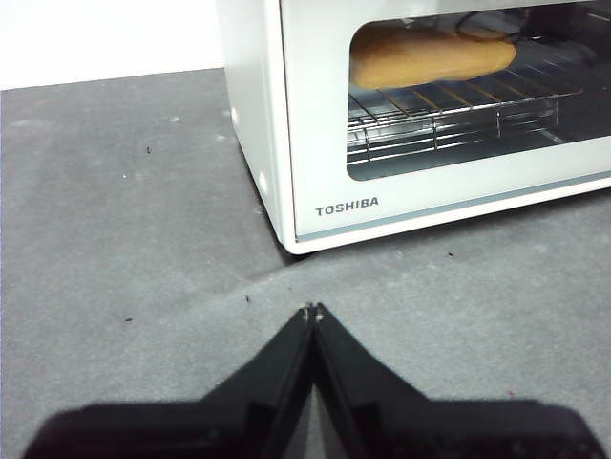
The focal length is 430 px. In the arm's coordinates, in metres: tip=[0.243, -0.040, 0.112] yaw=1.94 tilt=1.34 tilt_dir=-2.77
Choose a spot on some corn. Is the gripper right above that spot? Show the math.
Corn: at (430, 56)
Where the gripper would land: below the picture
Gap right in the picture ≈ 0.086 m
Gap up in the picture ≈ 0.247 m
Picture right, in the arm's axes = (cos(yaw), sin(yaw)) = (cos(1.94), sin(1.94)) = (-0.361, 0.933)
Picture up, in the arm's axes = (-sin(yaw), cos(yaw)) = (-0.933, -0.361)
Move = gap right · picture right + gap up · picture up = 0.086 · (-0.361, 0.933) + 0.247 · (-0.933, -0.361) = (-0.261, -0.009) m
Target = tip + move = (0.243, -0.040) + (-0.261, -0.009) = (-0.018, -0.049) m
Distance to move = √((-0.261)² + (-0.009)²) = 0.261 m
Lined up (within 0.02 m)? 0.261 ≥ 0.02, so no
